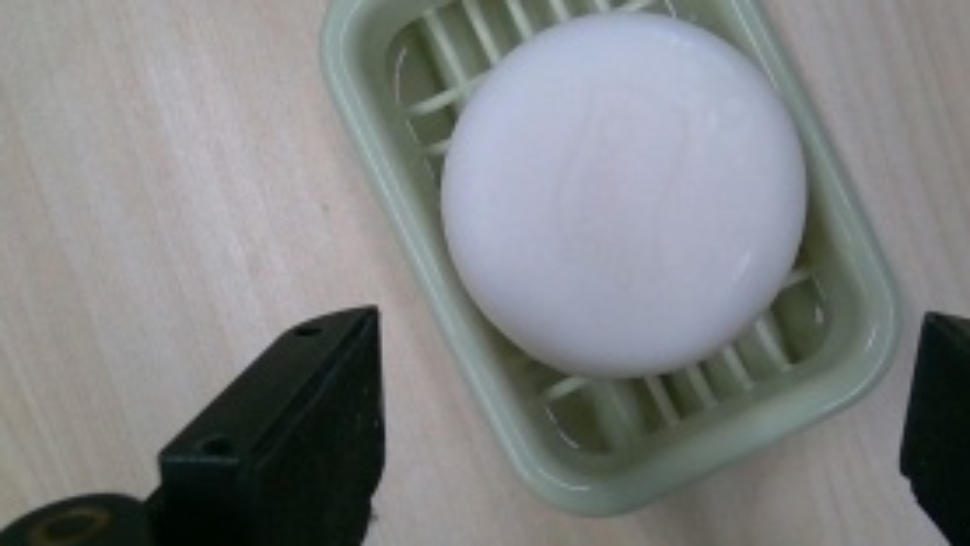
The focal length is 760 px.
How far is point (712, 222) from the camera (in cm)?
12.9
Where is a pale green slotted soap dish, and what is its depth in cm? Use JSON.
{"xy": [355, 36], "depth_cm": 15.3}
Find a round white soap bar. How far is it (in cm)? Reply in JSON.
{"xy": [625, 194], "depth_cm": 13.0}
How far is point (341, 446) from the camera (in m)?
0.082
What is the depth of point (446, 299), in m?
0.151
